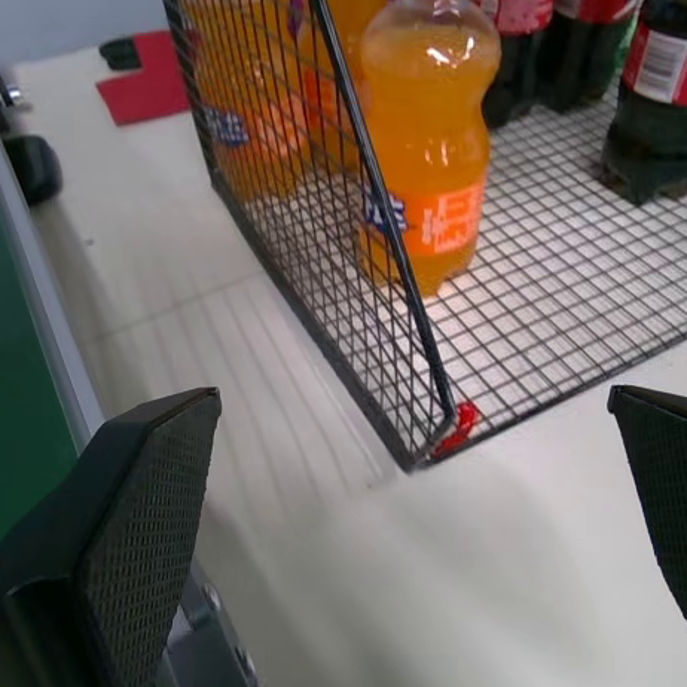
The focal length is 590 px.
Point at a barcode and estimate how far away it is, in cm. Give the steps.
Location: (665, 54)
Edge pixels: (641, 62), (682, 73)
Size in the image = √((682 − 641)² + (73 − 62)²) = 42 px
Real size ≈ 2.1 cm
Depth = focal length × real size ÷ size in the image = 590 × 2.1 ÷ 42 = 29.5 cm
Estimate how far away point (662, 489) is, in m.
0.088
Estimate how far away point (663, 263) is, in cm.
31.7
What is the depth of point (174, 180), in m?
0.392
